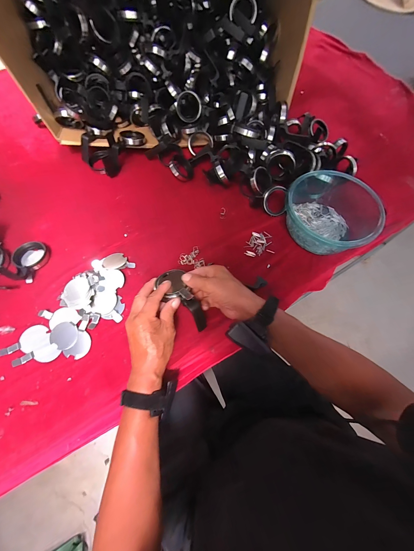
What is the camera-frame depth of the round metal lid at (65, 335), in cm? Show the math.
Edges: (64, 322), (63, 351)
True size across the line of sight ≈ 6.0 cm
Apparent size = √((64 − 63)² + (351 − 322)²) = 29 px
Focal length ≈ 230 px
Distance from the camera = focal length × true size ÷ apparent size = 230 × 6.0 ÷ 29 = 47.6 cm
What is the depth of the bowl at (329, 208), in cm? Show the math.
Edges: (285, 212), (385, 212)
True size across the line of sight ≈ 24.4 cm
Apparent size = 385 − 285 = 100 px
Distance from the camera = focal length × true size ÷ apparent size = 230 × 24.4 ÷ 100 = 56.1 cm
